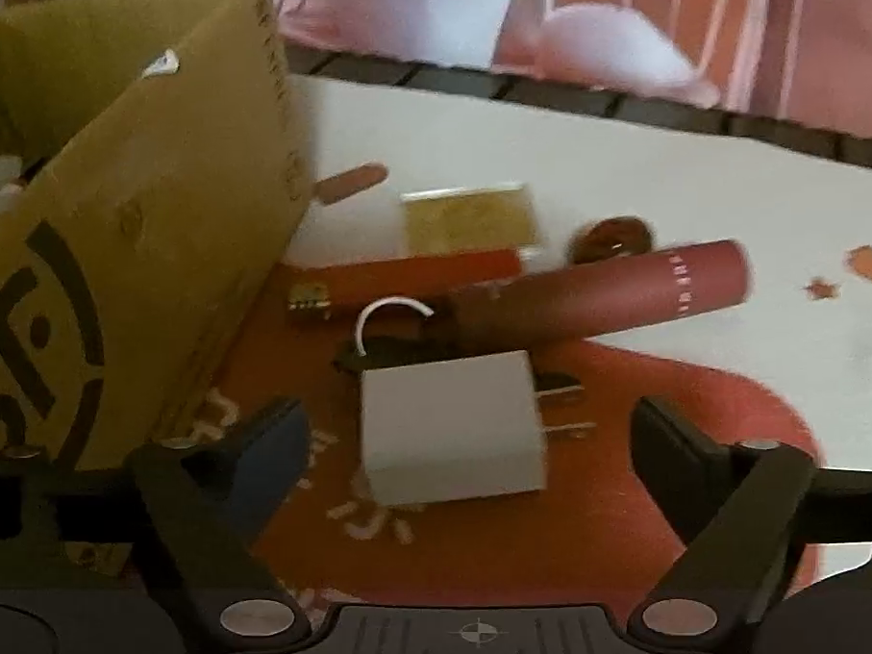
Operator: State which way the brown tube located at (672, 285) must move sideways for it to be horizontally centred in the photo.
Robot: Left
Operator: How far should the brown tube located at (672, 285) move left/right, up/down and forward/back, in the camera's frame, to reach where the box located at (79, 332) is? Measure in millimeters.
Robot: Left by 157 mm, down by 7 mm, back by 70 mm
Operator: Is the brown tube located at (672, 285) narrow enough to fit between gripper fingers opened all the way to 50 mm? (Y/N)
Robot: Y
